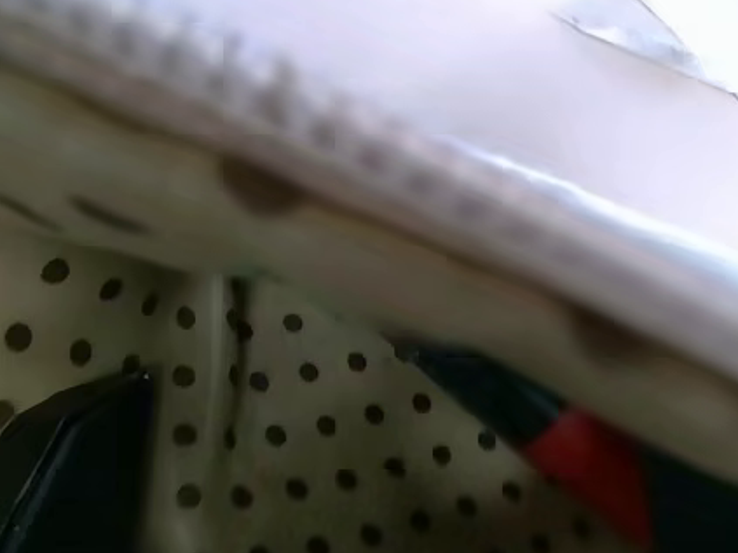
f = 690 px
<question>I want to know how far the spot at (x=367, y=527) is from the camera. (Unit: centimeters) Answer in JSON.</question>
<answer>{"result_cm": 9.7}</answer>
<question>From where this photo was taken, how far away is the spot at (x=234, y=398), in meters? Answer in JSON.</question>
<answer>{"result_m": 0.100}</answer>
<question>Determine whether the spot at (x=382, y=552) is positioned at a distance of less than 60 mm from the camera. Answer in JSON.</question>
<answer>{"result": false}</answer>
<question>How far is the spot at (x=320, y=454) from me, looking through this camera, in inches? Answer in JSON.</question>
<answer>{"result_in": 4.0}</answer>
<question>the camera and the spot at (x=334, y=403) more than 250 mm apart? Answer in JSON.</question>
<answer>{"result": false}</answer>
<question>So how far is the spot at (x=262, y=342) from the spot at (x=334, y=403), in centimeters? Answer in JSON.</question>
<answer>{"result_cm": 1.5}</answer>
